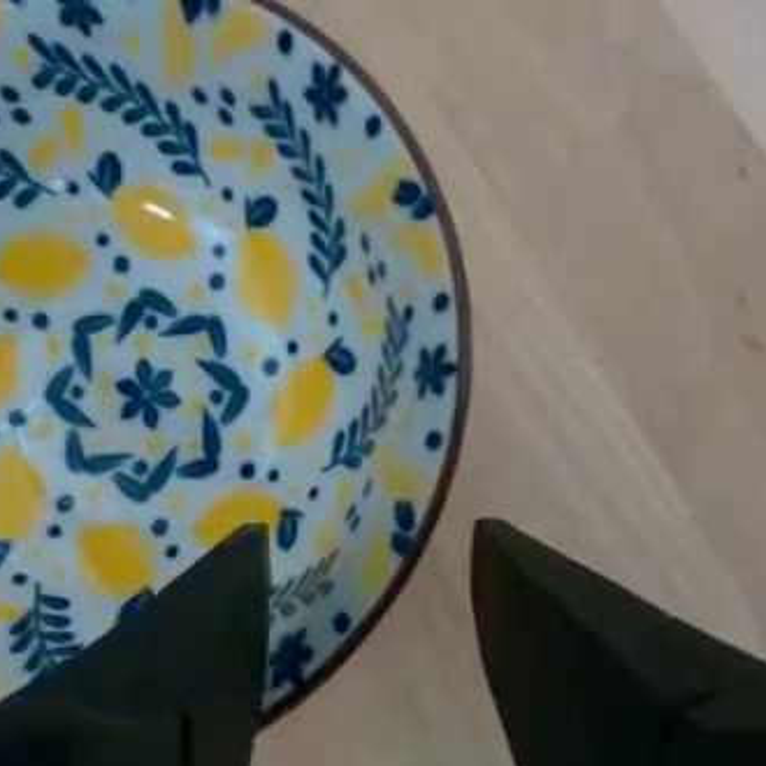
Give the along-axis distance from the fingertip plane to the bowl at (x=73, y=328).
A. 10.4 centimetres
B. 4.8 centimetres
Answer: B
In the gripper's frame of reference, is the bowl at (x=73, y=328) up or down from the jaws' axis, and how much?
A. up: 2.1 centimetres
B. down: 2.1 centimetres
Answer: A
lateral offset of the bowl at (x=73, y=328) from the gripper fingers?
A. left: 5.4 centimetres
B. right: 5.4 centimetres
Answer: A
